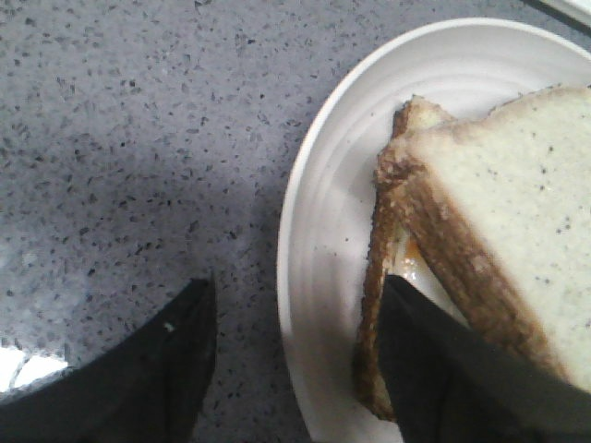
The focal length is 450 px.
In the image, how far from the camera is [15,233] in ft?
0.429

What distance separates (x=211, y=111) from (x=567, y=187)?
118mm

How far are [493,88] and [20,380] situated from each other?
7.81 inches

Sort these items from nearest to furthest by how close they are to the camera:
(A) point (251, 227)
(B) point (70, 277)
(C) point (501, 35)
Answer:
(B) point (70, 277)
(A) point (251, 227)
(C) point (501, 35)

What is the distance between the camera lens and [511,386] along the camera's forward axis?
69mm

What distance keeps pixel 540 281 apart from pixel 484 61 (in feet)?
0.337

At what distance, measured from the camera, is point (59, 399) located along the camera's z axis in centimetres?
6.6

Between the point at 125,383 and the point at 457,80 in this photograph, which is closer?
the point at 125,383

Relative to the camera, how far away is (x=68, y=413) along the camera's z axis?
0.204ft

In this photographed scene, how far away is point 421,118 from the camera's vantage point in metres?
0.163

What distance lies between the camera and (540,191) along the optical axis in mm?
136

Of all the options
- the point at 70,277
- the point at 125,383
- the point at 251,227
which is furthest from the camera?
the point at 251,227

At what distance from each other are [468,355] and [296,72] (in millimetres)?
124

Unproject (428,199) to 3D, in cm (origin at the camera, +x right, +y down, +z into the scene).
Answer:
(3.6, 0.0, 12.4)

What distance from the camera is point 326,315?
0.152 meters

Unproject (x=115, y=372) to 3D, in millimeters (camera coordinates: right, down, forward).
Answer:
(-29, 27, 73)

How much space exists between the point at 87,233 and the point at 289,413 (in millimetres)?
85

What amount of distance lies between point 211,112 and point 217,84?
1.1cm

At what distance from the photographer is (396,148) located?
4.90 inches

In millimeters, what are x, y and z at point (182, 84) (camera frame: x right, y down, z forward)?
(-39, -40, 156)

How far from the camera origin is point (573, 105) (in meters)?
0.165

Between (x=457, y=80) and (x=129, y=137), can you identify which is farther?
(x=457, y=80)
